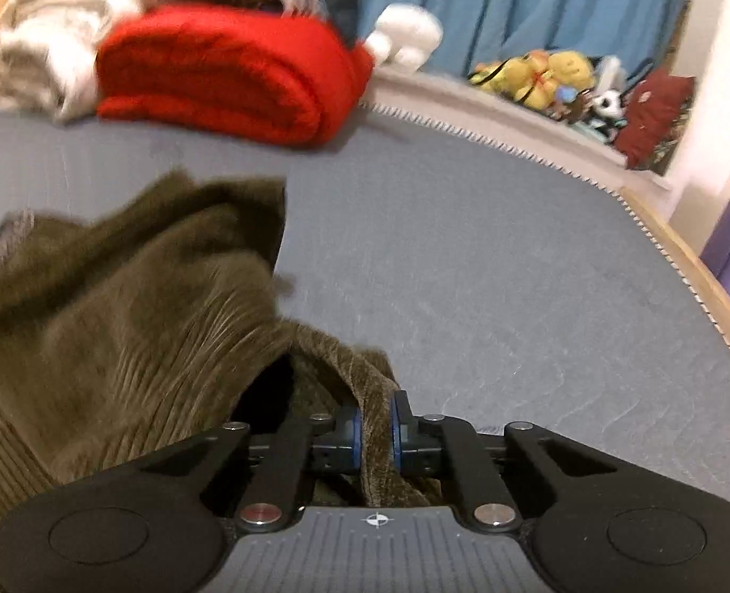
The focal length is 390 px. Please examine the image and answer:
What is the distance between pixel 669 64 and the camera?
1020 mm

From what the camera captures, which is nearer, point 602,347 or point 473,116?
point 602,347

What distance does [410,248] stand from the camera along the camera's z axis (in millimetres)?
489

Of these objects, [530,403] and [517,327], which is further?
[517,327]

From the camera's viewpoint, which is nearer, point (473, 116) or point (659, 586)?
point (659, 586)

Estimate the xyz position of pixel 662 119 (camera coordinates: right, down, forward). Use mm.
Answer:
(879, -542, 860)

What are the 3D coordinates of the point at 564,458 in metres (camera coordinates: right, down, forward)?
(0.044, 0.036, 0.076)

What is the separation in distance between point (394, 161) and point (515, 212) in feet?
0.828

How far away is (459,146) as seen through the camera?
3.210 feet

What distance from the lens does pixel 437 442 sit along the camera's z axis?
9.0 cm

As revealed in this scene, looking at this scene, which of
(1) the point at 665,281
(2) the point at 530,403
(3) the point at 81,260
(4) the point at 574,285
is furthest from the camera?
(1) the point at 665,281

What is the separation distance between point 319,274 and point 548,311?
0.273 m

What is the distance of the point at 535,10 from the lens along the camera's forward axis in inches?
49.96

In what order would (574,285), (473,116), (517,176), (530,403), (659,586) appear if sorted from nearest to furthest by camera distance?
(659,586) < (530,403) < (574,285) < (517,176) < (473,116)

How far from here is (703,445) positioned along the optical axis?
0.303 m

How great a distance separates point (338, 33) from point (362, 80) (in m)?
0.146

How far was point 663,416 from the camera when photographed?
1.093 feet

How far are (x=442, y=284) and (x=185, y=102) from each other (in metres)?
0.622

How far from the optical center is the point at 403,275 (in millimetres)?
438

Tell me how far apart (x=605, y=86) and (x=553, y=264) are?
3.459 ft

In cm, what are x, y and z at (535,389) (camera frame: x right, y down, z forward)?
(15.5, 8.5, 33.6)

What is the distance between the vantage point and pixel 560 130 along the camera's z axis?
3.344 ft

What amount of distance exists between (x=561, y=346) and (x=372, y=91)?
0.981 metres
